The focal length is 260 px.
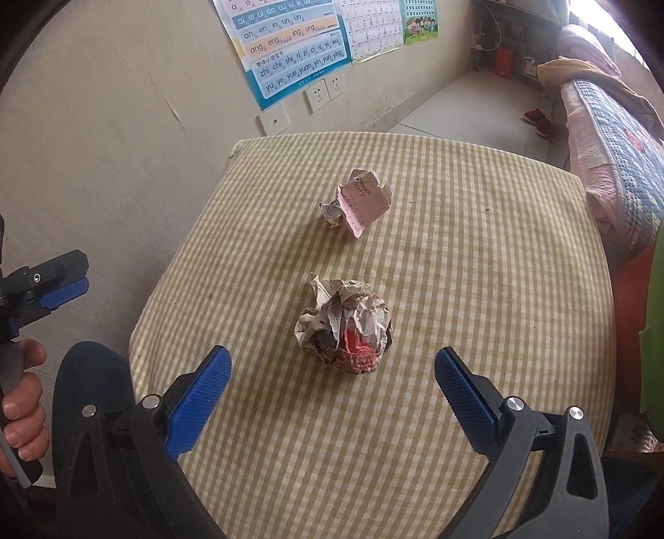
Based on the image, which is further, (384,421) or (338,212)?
(338,212)

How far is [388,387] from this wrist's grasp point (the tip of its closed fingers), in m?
0.08

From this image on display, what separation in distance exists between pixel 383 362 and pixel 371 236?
119 mm

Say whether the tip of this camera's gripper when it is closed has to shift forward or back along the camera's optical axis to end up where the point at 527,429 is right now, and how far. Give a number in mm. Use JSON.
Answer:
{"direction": "back", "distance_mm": 80}

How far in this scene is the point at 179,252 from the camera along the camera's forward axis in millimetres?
294

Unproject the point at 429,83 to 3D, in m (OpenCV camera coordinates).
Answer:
(0.541, -1.095, 1.026)

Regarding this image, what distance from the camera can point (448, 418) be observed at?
16.1 centimetres

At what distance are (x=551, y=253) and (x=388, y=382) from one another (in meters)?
0.21

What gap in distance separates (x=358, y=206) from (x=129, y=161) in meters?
0.50

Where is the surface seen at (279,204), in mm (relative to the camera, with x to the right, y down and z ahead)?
(-62, -89, 288)

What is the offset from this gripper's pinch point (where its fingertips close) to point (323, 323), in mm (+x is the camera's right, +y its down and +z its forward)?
(-6, -10, 22)

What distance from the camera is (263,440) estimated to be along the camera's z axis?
179mm

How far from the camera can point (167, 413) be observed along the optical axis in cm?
6.1

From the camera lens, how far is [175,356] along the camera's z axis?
0.752ft

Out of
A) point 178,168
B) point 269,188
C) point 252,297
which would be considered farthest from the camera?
point 178,168

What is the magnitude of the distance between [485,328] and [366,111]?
96.9 cm

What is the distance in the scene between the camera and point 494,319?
18.5 cm

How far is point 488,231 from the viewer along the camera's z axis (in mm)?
219

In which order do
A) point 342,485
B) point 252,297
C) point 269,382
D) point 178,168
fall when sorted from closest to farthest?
1. point 342,485
2. point 269,382
3. point 252,297
4. point 178,168

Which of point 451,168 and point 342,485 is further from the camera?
point 451,168

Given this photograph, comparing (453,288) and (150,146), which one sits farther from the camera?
(150,146)

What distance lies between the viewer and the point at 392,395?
179mm

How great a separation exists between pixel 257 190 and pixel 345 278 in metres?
0.18

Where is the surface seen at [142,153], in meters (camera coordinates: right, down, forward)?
(-0.404, -0.270, 0.380)

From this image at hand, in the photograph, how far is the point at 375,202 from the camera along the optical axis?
0.766 feet

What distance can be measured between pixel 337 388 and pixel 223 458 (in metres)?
0.13

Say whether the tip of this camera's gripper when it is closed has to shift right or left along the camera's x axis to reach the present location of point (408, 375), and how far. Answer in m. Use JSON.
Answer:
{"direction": "right", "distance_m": 0.058}
